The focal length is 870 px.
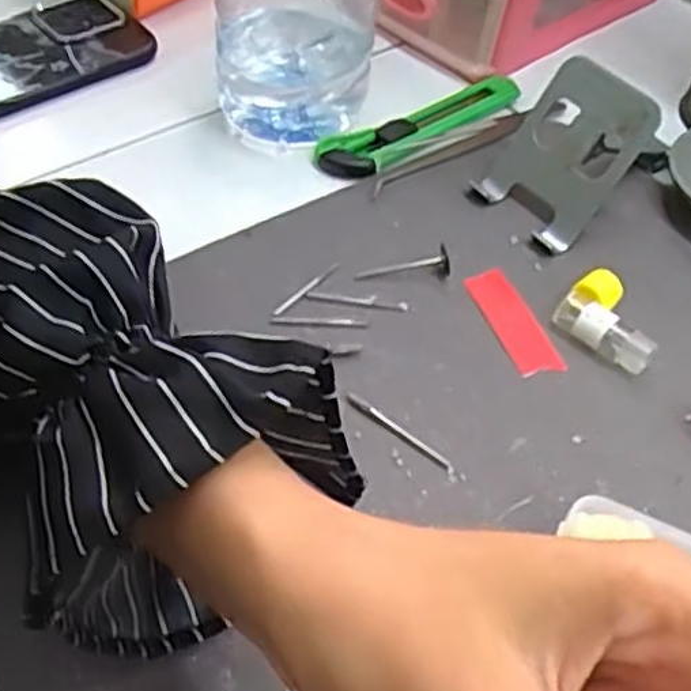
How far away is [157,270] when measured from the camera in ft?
0.943

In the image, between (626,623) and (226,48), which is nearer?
(626,623)

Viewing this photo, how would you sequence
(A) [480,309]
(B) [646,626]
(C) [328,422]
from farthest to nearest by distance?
(A) [480,309]
(C) [328,422]
(B) [646,626]

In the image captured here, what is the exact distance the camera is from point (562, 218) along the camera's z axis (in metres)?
0.439

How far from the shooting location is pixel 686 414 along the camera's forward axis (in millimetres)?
377

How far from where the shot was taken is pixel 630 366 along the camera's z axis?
1.268 ft

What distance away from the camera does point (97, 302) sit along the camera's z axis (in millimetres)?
259

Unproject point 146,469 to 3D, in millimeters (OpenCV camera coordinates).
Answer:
(-51, 32, 219)

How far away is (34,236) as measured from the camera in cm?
29.0

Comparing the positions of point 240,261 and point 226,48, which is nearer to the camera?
point 240,261

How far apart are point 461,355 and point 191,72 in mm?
267

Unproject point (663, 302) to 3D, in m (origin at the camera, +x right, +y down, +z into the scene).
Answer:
(0.144, -0.020, 0.417)

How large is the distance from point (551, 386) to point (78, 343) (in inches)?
8.30

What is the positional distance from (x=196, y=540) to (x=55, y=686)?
108 millimetres

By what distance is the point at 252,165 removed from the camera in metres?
0.481

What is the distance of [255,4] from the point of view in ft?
1.559

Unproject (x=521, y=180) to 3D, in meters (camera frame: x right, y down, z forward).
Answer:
(0.087, -0.083, 0.449)

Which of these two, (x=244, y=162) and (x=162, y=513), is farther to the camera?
(x=244, y=162)

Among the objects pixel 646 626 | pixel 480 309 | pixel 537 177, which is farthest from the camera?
pixel 537 177

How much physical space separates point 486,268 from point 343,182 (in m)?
0.090

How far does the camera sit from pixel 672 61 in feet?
1.804

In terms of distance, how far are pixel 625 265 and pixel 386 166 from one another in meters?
0.127

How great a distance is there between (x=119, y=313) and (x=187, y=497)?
71 mm
